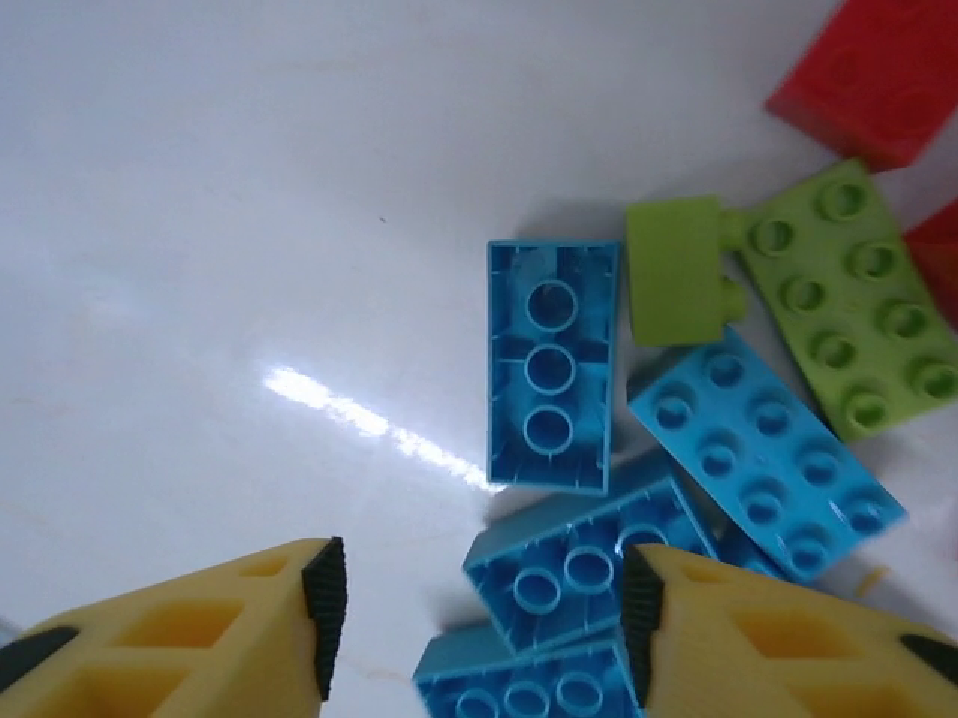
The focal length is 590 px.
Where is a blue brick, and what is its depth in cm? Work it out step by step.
Pixel: (544, 567)
Edges: (487, 605), (689, 511)
Span in the image = √((689 − 487)² + (605 − 511)²) = 223 px
Real span ≈ 6.2 cm
Distance from the camera = focal length × real span / span in the image = 590 × 6.2 / 223 = 16.4 cm
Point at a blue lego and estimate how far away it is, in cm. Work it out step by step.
Pixel: (554, 299)
Edges: (550, 487), (553, 243)
Span in the image = √((553 − 550)² + (487 − 243)²) = 244 px
Real span ≈ 6.2 cm
Distance from the camera = focal length × real span / span in the image = 590 × 6.2 / 244 = 15.0 cm
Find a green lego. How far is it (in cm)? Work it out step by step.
Pixel: (870, 340)
Edges: (792, 189), (911, 416)
Span in the image = √((911 − 792)² + (416 − 189)²) = 256 px
Real span ≈ 6.3 cm
Distance from the camera = focal length × real span / span in the image = 590 × 6.3 / 256 = 14.5 cm
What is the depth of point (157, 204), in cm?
18.9
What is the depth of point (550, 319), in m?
0.149
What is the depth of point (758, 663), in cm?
5.7
